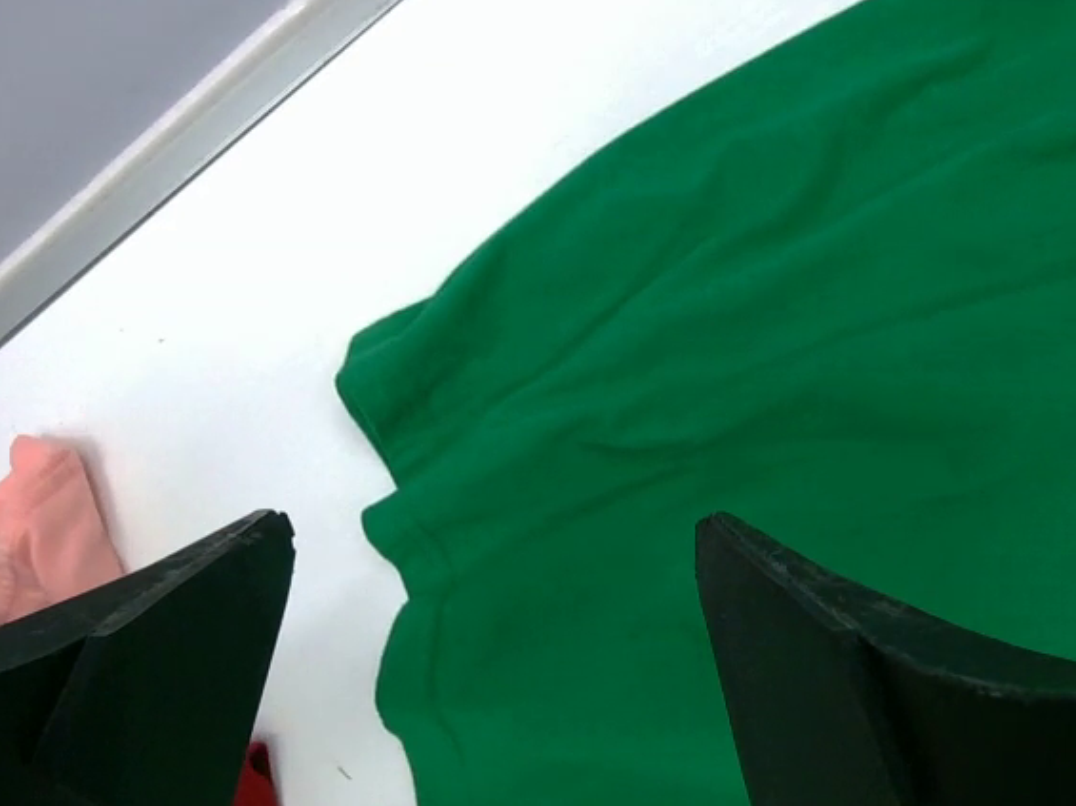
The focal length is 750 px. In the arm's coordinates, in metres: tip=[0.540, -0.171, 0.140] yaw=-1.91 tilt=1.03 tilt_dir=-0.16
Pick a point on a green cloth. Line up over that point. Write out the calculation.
Green cloth: at (814, 309)
Where the gripper would land: (594, 527)
Offset right in the image ≈ 0.073 m
Offset up in the image ≈ 0.069 m
Image right, in the arm's axes = (cos(yaw), sin(yaw)) = (cos(-1.91), sin(-1.91)) = (-0.333, -0.943)
Image up, in the arm's axes = (-sin(yaw), cos(yaw)) = (0.943, -0.333)
Move = offset right · image right + offset up · image up = 0.073 · (-0.333, -0.943) + 0.069 · (0.943, -0.333) = (0.041, -0.092) m
Goal = tip + move = (0.540, -0.171) + (0.041, -0.092) = (0.581, -0.263) m
Length of the move = √(0.041² + (-0.092)²) = 0.101 m
Already lined up (within 0.02 m)? 0.101 ≥ 0.02, so no
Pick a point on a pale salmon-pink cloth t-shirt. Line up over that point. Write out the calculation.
Pale salmon-pink cloth t-shirt: at (27, 545)
Where the gripper would land: (594, 527)
Offset right in the image ≈ -0.227 m
Offset up in the image ≈ -0.007 m
Image right, in the arm's axes = (cos(yaw), sin(yaw)) = (cos(-1.91), sin(-1.91)) = (-0.333, -0.943)
Image up, in the arm's axes = (-sin(yaw), cos(yaw)) = (0.943, -0.333)
Move = offset right · image right + offset up · image up = -0.227 · (-0.333, -0.943) + (-0.007) · (0.943, -0.333) = (0.069, 0.216) m
Goal = tip + move = (0.540, -0.171) + (0.069, 0.216) = (0.609, 0.045) m
Length of the move = √(0.069² + 0.216²) = 0.227 m
Already lined up (within 0.02 m)? 0.227 ≥ 0.02, so no
